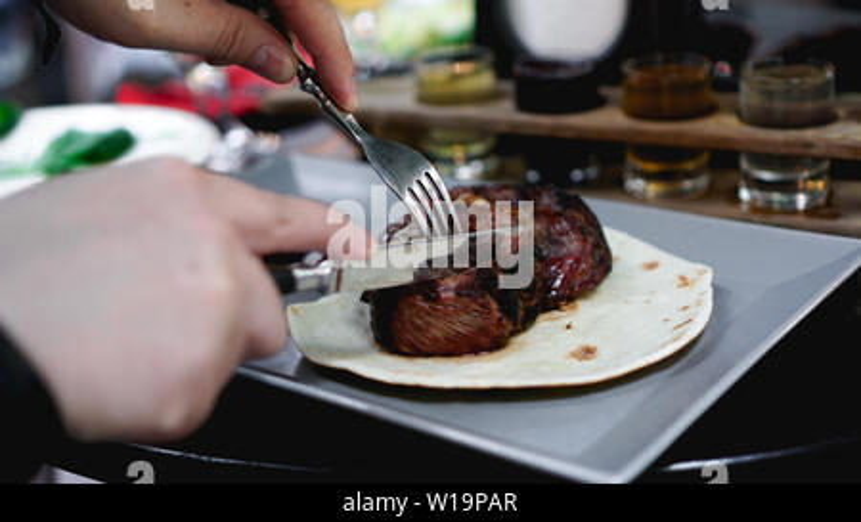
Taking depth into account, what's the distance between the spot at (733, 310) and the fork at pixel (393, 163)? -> Roughly 7.4 inches.
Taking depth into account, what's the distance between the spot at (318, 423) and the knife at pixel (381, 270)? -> Roughly 3.1 inches.
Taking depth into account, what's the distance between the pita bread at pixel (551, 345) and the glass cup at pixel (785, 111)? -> Roughly 9.0 inches.
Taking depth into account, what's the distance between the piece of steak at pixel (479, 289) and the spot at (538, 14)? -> Roughly 13.2 inches.
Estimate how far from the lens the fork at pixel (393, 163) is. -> Roughly 29.7 inches.
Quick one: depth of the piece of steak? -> Roughly 27.6 inches.
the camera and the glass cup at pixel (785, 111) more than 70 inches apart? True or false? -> False.
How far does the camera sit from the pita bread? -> Roughly 28.0 inches.
